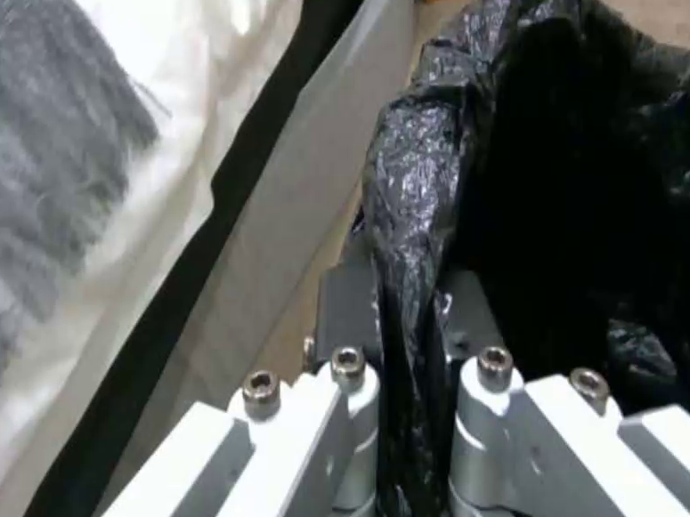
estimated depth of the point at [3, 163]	24.9 centimetres.
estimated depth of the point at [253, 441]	8.4 centimetres.
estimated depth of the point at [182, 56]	36.9 centimetres.
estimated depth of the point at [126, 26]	31.5 centimetres.
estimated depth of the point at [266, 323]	67.8 centimetres.
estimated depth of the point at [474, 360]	8.9 centimetres.
